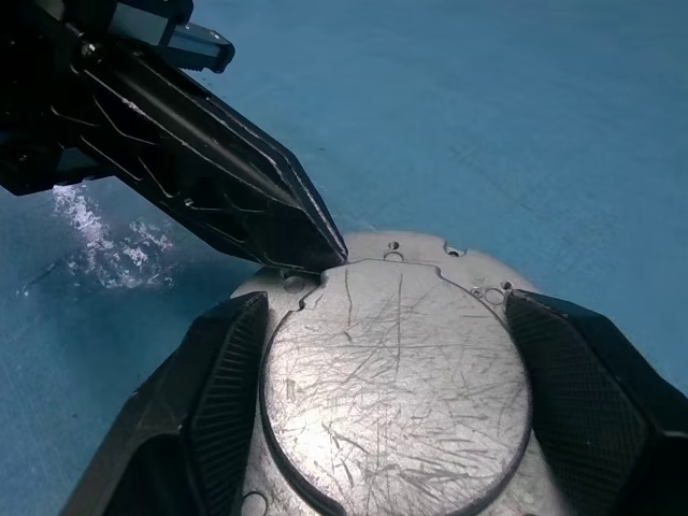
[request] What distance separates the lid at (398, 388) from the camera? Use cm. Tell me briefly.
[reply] Approximately 9 cm.
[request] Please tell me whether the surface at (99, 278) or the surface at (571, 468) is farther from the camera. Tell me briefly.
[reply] The surface at (99, 278), by depth.
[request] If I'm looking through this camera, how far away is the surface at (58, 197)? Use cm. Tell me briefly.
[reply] Depth: 19 cm.
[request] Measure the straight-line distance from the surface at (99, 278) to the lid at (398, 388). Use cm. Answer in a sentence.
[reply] They're about 13 cm apart.
